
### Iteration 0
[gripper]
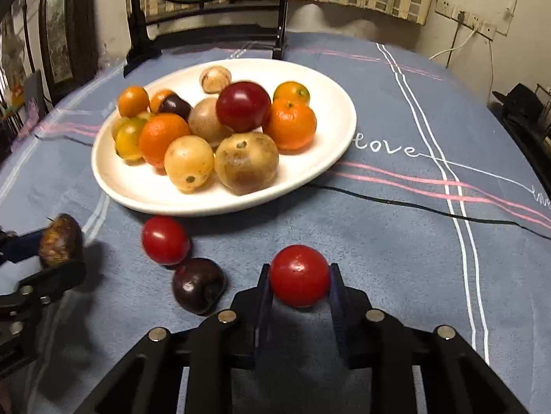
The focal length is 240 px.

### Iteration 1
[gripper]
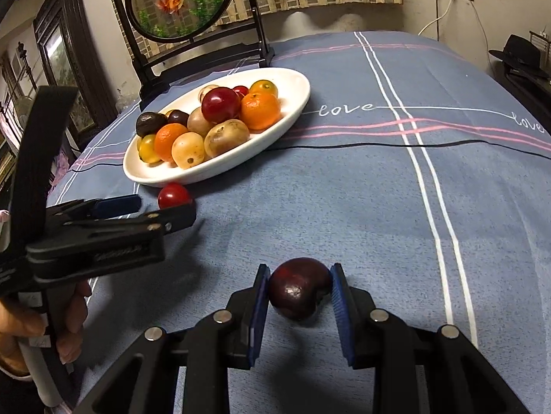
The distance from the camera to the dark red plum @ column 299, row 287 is 10.3cm.
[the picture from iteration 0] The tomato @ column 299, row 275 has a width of 2.8cm.
